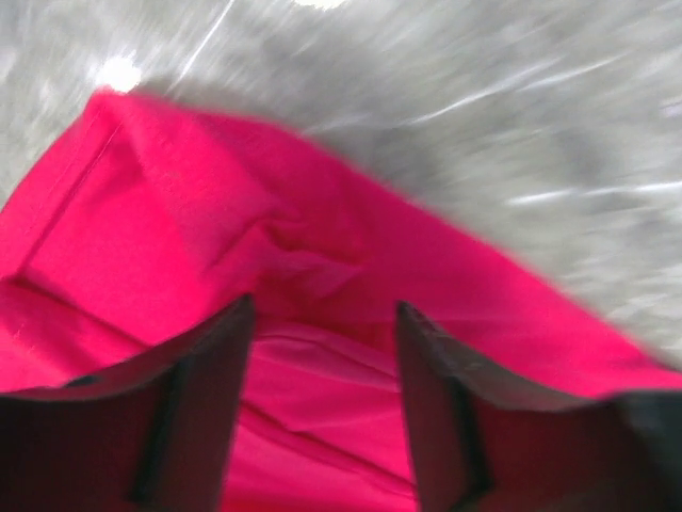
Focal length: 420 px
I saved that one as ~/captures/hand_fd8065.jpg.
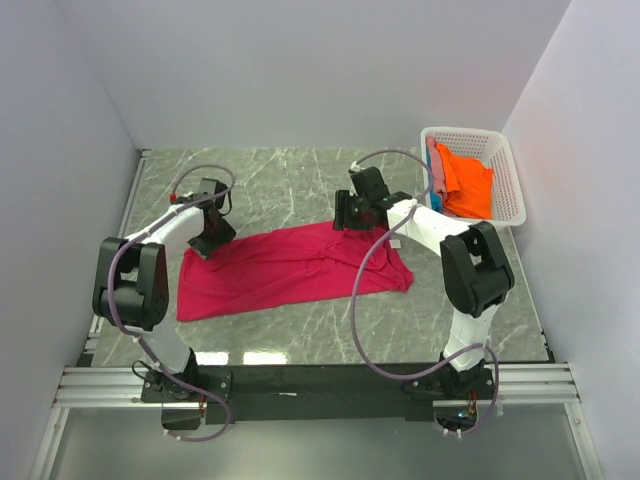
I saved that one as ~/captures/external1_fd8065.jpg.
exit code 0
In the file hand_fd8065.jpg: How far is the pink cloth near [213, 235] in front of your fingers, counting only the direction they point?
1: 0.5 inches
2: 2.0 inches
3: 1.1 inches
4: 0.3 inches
3: 1.1 inches
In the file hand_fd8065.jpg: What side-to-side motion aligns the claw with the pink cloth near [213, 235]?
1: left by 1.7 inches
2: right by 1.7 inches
1: left by 1.7 inches
